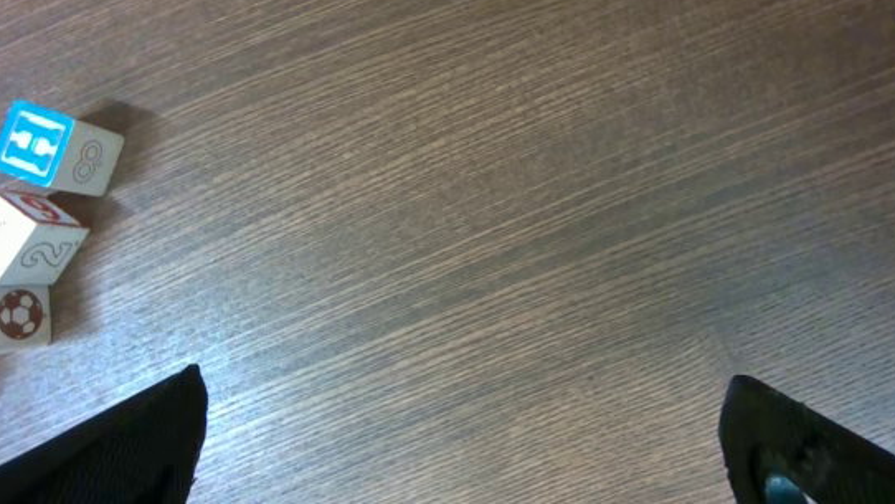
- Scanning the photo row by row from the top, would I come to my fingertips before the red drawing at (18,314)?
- no
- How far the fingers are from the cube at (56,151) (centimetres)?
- 21.3 centimeters
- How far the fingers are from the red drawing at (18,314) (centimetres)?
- 22.7 centimeters
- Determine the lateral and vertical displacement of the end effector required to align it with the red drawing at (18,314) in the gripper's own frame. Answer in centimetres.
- left: 18.8 centimeters, down: 6.3 centimeters
